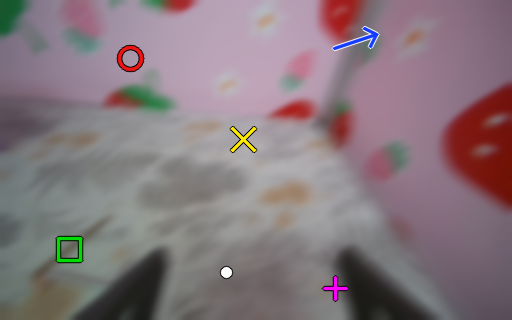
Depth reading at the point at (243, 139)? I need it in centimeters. 36.7 centimetres
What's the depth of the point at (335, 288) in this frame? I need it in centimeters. 19.0 centimetres
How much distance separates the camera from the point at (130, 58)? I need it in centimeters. 38.0 centimetres
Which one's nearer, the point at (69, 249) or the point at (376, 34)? The point at (69, 249)
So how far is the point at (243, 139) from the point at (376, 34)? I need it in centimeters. 33.8 centimetres
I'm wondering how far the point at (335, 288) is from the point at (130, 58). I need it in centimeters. 51.2 centimetres
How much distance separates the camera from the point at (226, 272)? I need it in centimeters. 18.7 centimetres
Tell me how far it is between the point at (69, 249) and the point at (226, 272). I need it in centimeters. 16.2 centimetres
